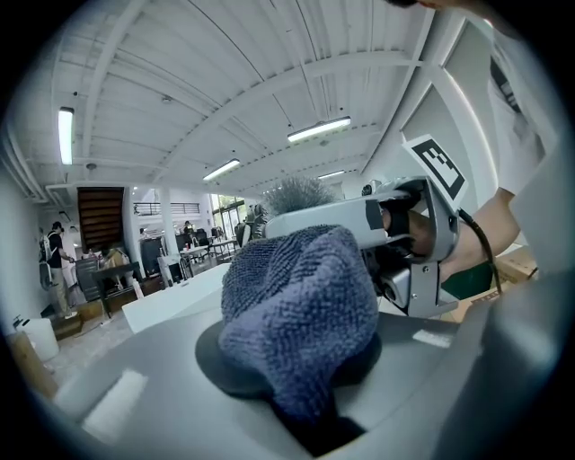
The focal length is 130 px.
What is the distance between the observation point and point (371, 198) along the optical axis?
0.353 feet

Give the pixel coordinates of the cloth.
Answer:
[300, 300]
